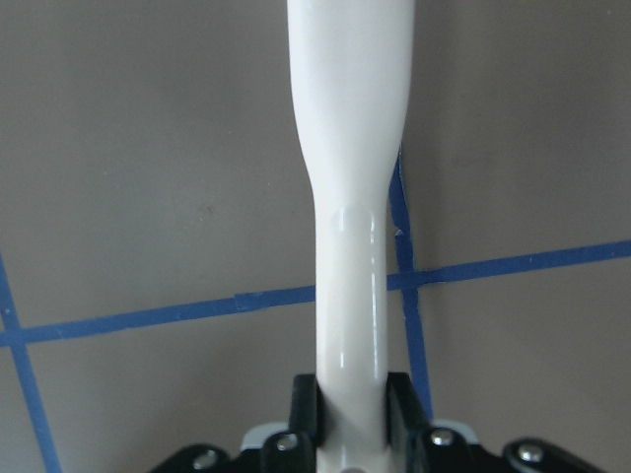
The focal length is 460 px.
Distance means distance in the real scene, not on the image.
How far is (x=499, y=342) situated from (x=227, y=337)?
0.527 ft

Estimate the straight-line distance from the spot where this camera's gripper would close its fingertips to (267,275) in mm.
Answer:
118

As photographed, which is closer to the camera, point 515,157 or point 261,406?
point 515,157

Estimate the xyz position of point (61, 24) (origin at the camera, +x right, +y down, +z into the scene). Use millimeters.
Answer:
(-138, -111, 240)

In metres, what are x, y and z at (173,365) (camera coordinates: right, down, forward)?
(-0.089, 0.079, 0.274)

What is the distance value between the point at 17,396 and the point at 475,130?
1.034ft

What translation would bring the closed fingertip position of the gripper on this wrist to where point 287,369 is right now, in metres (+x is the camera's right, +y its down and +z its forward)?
(-0.031, 0.021, 0.113)

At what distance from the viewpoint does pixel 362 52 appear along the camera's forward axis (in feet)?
0.489

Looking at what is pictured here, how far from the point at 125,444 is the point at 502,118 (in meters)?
0.296

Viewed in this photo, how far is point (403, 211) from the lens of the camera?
256 millimetres

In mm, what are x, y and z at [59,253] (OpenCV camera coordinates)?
(-151, 12, 263)

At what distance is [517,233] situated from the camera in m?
0.258

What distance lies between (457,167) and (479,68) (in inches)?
2.08

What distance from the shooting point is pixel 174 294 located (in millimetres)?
266

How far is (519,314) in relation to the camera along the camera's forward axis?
0.266 m

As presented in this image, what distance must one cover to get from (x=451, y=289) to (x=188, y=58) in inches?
7.63

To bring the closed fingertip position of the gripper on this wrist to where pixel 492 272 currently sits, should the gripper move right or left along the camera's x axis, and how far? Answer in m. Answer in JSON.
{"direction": "right", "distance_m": 0.087}

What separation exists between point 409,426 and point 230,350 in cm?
16.9

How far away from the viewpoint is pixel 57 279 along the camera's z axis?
266mm

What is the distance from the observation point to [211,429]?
0.280m

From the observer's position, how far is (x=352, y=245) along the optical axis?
14.6 cm

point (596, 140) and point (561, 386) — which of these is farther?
point (561, 386)

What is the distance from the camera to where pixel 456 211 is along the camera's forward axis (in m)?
0.256

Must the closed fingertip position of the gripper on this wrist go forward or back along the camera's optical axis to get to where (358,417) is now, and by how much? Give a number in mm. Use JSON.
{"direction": "back", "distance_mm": 19}

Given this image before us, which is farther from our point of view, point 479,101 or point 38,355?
point 38,355
